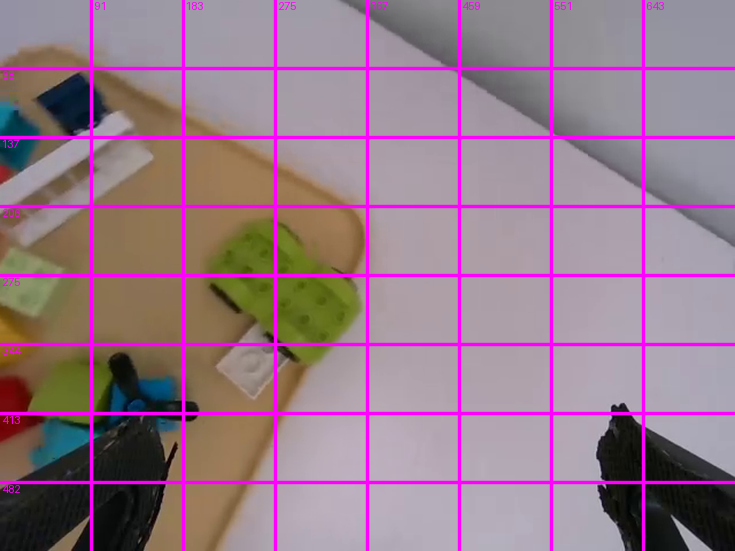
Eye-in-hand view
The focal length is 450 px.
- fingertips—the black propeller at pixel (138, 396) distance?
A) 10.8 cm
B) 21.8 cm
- B)
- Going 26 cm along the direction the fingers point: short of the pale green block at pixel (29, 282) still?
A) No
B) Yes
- A)
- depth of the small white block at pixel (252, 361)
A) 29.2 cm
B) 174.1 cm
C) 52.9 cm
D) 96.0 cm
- A)
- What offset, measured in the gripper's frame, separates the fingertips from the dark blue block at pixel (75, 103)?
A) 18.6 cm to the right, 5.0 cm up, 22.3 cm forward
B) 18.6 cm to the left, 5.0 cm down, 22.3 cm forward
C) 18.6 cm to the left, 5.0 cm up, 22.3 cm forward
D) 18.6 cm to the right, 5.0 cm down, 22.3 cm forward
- C)
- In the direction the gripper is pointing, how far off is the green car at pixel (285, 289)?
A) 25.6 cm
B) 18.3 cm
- B)
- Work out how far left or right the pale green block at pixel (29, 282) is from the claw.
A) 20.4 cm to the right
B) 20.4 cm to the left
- B)
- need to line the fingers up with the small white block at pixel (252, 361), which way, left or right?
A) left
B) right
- A)
